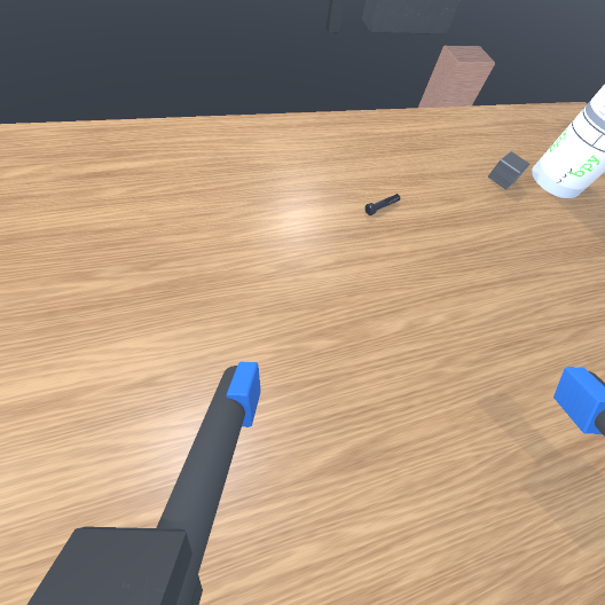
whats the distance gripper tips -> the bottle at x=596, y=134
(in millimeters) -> 393 millimeters
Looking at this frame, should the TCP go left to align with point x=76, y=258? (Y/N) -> Y
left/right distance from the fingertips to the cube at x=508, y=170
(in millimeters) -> Right by 179 millimeters
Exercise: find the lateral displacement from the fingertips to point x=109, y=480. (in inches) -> Left by 6 inches
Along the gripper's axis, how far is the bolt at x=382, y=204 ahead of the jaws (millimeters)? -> 256 millimeters
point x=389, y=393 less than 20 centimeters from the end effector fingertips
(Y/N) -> Y
